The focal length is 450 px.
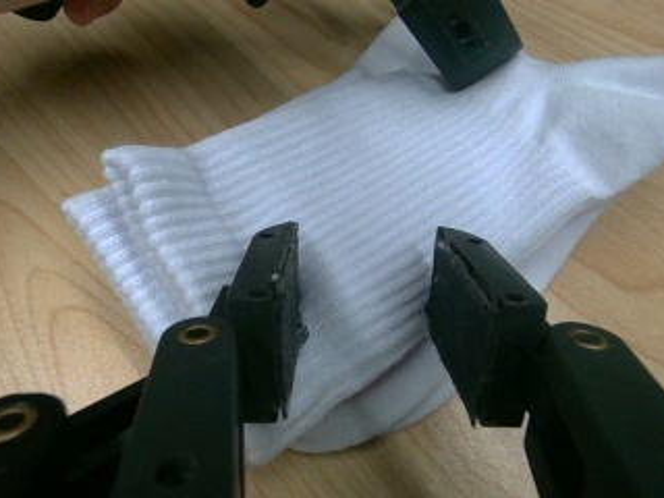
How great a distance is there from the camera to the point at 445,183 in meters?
0.115

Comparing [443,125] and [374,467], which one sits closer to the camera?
[374,467]

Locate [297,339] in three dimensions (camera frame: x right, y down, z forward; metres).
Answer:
(-0.007, 0.018, 0.088)

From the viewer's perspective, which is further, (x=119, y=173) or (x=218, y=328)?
(x=119, y=173)

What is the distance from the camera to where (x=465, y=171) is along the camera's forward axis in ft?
0.385

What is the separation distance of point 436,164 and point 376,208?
23mm

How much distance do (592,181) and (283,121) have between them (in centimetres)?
8.3

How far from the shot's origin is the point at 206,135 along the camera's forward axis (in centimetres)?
14.7

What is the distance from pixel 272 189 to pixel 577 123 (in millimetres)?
81

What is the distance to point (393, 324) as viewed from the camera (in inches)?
3.77

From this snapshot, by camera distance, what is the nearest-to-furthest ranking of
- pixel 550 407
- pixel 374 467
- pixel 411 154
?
pixel 550 407
pixel 374 467
pixel 411 154

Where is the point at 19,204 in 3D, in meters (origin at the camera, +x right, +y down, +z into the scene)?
(-0.094, -0.013, 0.133)

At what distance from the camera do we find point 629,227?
5.20 inches

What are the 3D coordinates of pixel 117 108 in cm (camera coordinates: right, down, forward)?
(-7.3, -4.8, 15.2)

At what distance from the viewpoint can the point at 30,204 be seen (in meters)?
0.133

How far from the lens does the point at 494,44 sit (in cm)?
12.4

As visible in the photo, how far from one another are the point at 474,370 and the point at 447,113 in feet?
0.280

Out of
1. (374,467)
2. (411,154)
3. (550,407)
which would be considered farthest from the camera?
(411,154)

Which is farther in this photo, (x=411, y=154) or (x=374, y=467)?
(x=411, y=154)

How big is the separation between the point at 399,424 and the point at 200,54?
0.474 feet

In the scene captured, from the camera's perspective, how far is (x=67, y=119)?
0.150 metres

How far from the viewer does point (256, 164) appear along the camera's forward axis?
11.8cm
